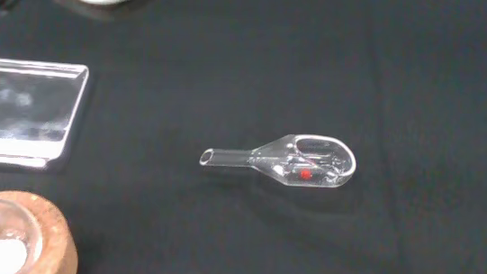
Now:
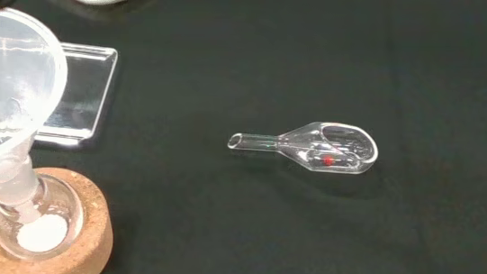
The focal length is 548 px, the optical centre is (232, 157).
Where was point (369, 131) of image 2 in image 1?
[347, 142]
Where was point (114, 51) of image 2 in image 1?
[85, 69]
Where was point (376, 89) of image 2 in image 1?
[356, 98]
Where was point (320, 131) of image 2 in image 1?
[294, 144]
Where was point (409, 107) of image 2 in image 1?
[390, 116]
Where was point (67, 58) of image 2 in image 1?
[38, 76]
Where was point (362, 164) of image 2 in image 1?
[340, 177]
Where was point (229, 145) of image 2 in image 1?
[201, 161]
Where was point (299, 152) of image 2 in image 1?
[274, 167]
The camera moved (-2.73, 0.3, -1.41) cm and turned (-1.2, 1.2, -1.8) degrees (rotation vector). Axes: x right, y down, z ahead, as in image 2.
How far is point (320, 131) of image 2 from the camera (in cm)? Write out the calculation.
Same point in image 1: (294, 144)
Lens distortion: small
With the camera's turn undone = (294, 144) rotated by (1.2, -1.2, 1.8) degrees = (283, 134)
Shift in x = 283 − 320 = -37 px
Pixels from centre = 283 − 232 = 51 px
Depth = (focal length × move right − pixels from centre × move ahead) ÷ shift = (548 × (-2.73) − 51 × (-1.41)) ÷ (-37) = (-1496.04 − (-71.91)) ÷ (-37) = -1424.13 ÷ (-37) = 38.5 cm
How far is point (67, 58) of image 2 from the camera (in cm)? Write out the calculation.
Same point in image 1: (38, 76)
Lens distortion: small
With the camera's turn undone = (38, 76) rotated by (1.2, -1.2, 1.8) degrees = (27, 57)
Shift in x = 27 − 67 = -40 px
Pixels from centre = 27 − 232 = -205 px
Depth = (focal length × move right − pixels from centre × move ahead) ÷ shift = (548 × (-2.73) − (-205) × (-1.41)) ÷ (-40) = (-1496.04 − 289.05) ÷ (-40) = -1785.09 ÷ (-40) = 44.6 cm
